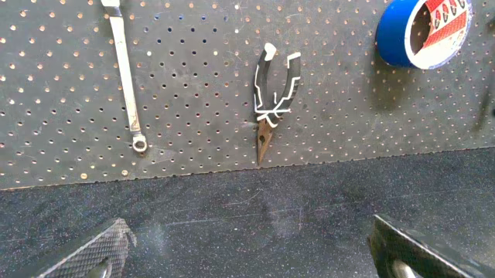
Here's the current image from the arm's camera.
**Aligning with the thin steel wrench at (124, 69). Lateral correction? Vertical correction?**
Move 15.0 cm to the left and 1.8 cm up.

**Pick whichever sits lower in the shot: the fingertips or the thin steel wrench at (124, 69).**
In the shot, the fingertips appear lower than the thin steel wrench at (124, 69).

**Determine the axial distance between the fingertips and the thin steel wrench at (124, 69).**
The thin steel wrench at (124, 69) is 21.3 cm ahead.

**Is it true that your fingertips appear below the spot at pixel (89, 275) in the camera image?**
No.

